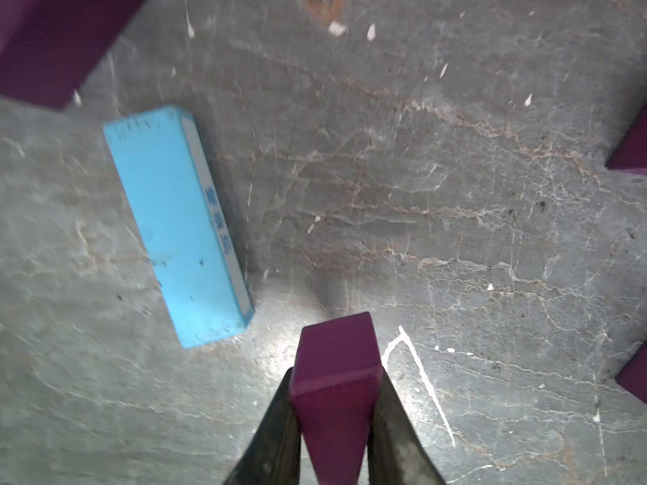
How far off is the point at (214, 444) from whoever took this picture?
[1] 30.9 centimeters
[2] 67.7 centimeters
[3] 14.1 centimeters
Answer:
3
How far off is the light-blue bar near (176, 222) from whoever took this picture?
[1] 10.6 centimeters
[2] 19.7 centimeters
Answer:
1
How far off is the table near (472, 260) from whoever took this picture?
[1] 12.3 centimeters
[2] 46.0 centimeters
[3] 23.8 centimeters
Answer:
1
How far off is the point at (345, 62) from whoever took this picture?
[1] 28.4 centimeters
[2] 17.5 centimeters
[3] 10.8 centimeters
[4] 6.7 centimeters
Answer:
3
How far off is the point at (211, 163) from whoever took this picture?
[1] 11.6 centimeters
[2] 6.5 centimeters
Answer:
1
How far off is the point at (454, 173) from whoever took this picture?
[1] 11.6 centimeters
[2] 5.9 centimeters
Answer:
1
